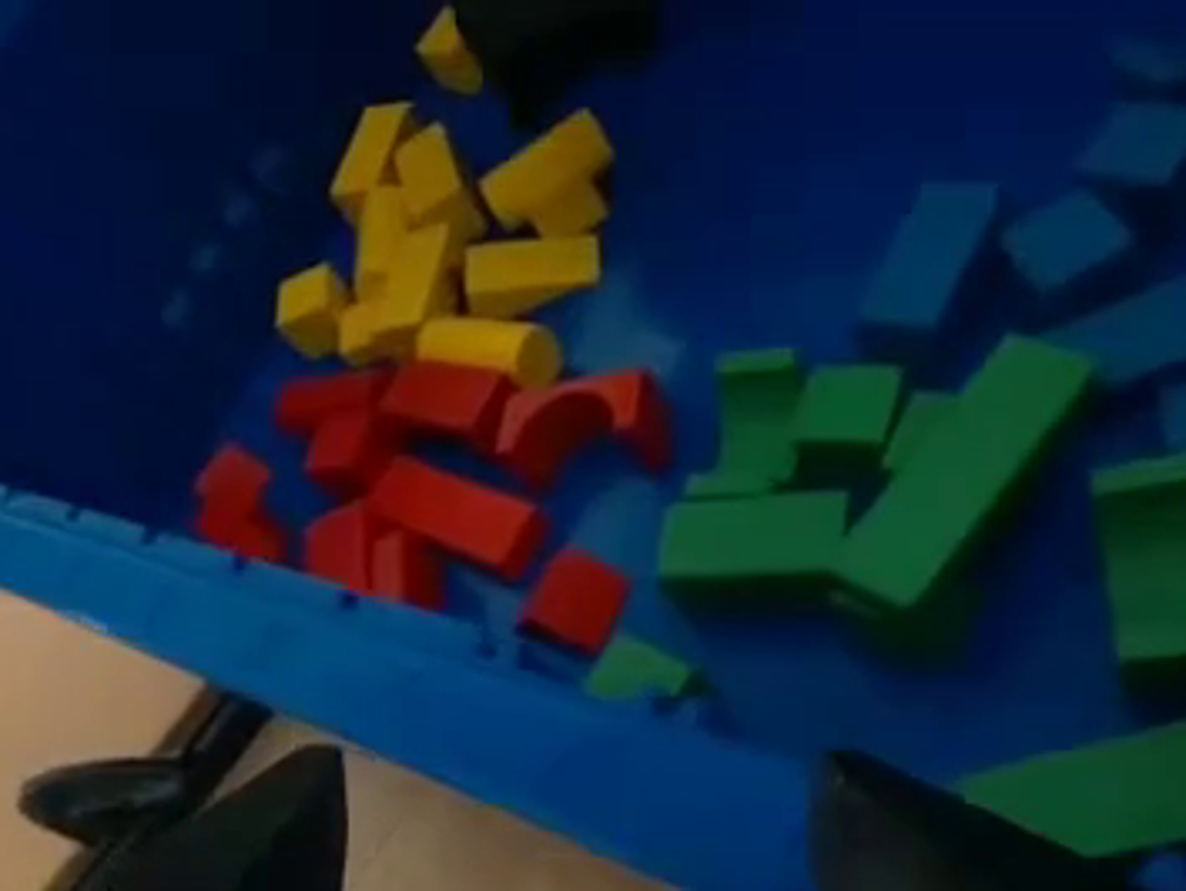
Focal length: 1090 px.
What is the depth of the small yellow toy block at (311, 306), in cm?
53.9
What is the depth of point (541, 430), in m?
0.425
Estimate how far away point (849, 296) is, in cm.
40.3
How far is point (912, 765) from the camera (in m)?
0.314
